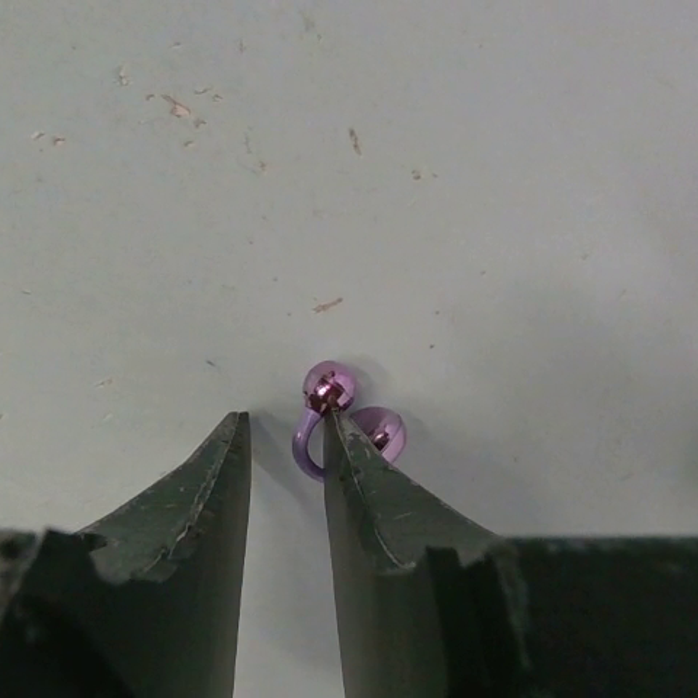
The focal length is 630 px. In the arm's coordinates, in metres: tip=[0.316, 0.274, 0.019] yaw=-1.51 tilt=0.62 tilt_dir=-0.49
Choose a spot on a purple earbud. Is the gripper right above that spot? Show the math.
Purple earbud: pixel (330, 378)
Going straight down, the gripper lands at: (277, 414)
Gap right in the picture ≈ 0.013 m
Gap up in the picture ≈ 0.009 m
Picture right, in the arm's axes = (cos(yaw), sin(yaw)) = (cos(-1.51), sin(-1.51)) = (0.061, -0.998)
Picture up, in the arm's axes = (-sin(yaw), cos(yaw)) = (0.998, 0.061)
Move = gap right * picture right + gap up * picture up = 0.013 * (0.061, -0.998) + 0.009 * (0.998, 0.061) = (0.010, -0.012) m
Target = tip + move = (0.316, 0.274) + (0.010, -0.012) = (0.326, 0.262) m
Length of the move = sqrt(0.010^2 + (-0.012)^2) = 0.016 m
Lined up (within 0.02 m)? 0.016 < 0.02, so yes
